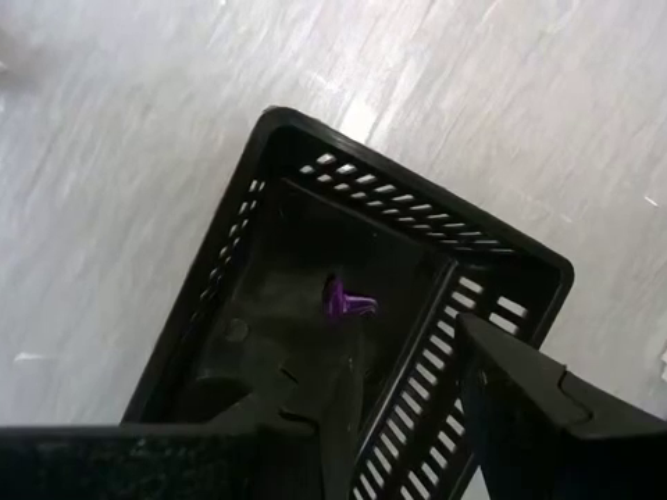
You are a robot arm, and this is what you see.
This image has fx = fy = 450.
> Kindly provide the distance between point <495, 35> and point <185, 193>.
A: 5.4 inches
B: 2.6 inches
A
> Determine the distance from point <357, 147> to point <510, 245>.
A: 2.3 inches
B: 3.9 inches
C: 6.5 inches
A
> Need depth of point <361, 270> from the camera.
A: 7.2 inches
B: 10.4 inches
A
> Please tell me the depth of point <70, 21> as seen from the camera.
A: 3.5 inches
B: 5.9 inches
B
> How far away does point <150, 106> sit from the point where this was shot?
A: 11.1 inches
B: 6.3 inches
B
> Relative to the camera, is point <357, 147> farther off than point <185, 193>?
A: Yes
B: No
B
> Can you tell me whether point <510, 245> or point <495, 35> is closer to the camera?
A: point <510, 245>
B: point <495, 35>
A
